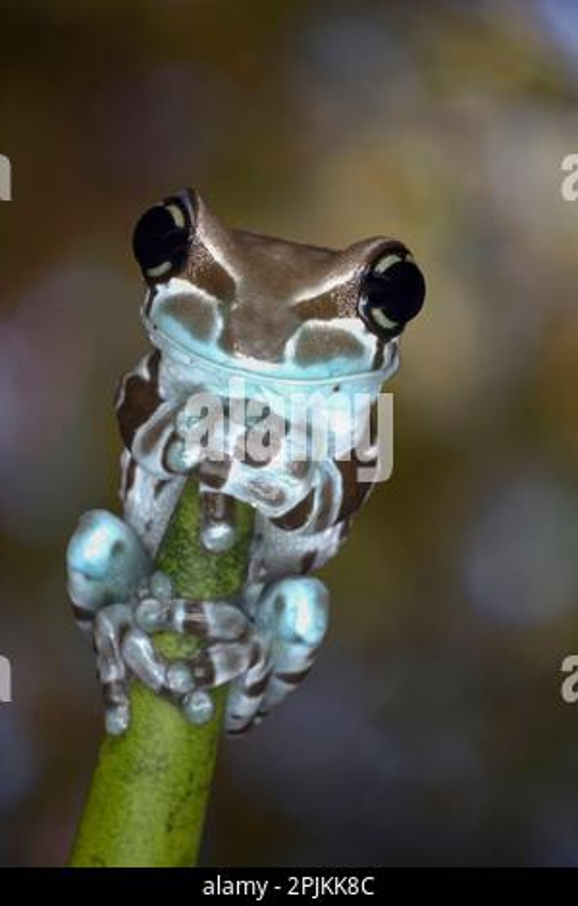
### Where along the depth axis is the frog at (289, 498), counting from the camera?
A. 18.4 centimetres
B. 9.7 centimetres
A. 18.4 centimetres

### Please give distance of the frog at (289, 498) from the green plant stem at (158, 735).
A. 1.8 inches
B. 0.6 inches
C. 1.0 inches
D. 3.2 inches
C. 1.0 inches

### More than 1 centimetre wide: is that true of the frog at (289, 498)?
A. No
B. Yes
B. Yes

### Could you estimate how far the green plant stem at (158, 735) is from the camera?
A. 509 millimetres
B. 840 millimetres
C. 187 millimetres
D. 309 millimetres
C. 187 millimetres

